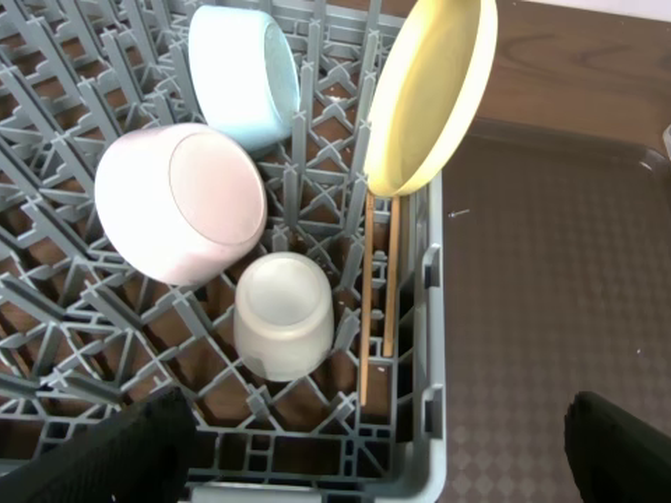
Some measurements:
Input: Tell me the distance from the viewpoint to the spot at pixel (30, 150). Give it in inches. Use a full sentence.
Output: Looking through the camera, the spot at pixel (30, 150) is about 16 inches away.
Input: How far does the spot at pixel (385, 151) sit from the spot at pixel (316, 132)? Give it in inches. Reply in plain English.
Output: Straight-line distance, the spot at pixel (316, 132) to the spot at pixel (385, 151): 4 inches.
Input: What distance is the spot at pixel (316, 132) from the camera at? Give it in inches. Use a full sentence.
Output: The distance from the camera to the spot at pixel (316, 132) is 18 inches.
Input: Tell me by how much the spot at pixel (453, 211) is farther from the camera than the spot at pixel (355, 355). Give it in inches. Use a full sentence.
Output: Taking the spot at pixel (355, 355) as the reference, the spot at pixel (453, 211) is farther away by 3 inches.
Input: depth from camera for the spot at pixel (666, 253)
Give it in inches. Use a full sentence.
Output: Looking through the camera, the spot at pixel (666, 253) is about 17 inches away.
